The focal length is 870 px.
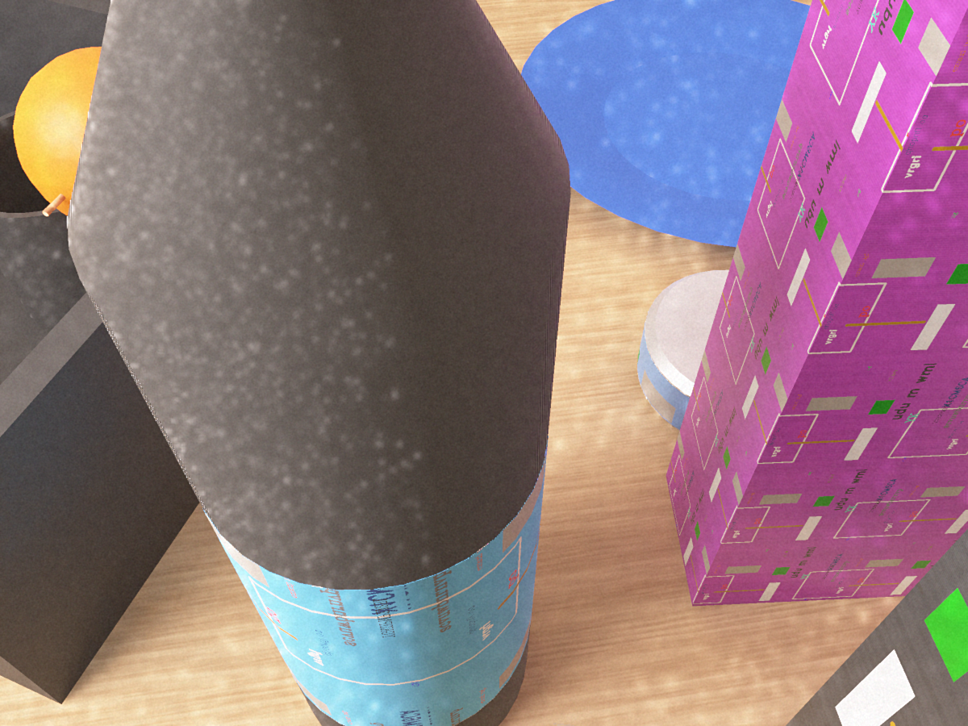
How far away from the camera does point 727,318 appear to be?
286mm

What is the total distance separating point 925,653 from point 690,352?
196 mm

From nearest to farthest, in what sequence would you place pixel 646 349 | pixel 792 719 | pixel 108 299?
pixel 108 299
pixel 792 719
pixel 646 349

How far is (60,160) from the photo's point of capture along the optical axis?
321mm

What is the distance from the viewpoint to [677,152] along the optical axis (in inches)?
20.33

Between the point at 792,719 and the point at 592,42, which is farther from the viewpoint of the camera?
the point at 592,42

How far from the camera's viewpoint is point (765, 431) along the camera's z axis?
0.25 metres

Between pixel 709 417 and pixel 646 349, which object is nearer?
pixel 709 417

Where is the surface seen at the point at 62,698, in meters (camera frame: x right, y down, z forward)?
(-0.157, 0.125, 0.324)

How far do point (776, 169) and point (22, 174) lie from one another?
14.65 inches

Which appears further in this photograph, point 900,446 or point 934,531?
point 934,531

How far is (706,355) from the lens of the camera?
1.024 ft

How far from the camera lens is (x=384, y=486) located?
0.16 meters

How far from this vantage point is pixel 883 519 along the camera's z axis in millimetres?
294

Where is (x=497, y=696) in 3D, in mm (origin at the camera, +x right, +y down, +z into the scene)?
(4, 111, 290)

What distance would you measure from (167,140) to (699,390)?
0.24 m

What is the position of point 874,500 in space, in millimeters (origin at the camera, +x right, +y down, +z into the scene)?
(127, 45, 283)

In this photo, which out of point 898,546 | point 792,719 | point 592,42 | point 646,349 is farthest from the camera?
point 592,42

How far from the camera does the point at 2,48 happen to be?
1.462 feet

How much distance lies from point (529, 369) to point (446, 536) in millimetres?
43

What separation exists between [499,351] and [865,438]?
15.5cm

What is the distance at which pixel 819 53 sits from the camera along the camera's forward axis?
0.21 meters

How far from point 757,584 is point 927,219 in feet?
0.62
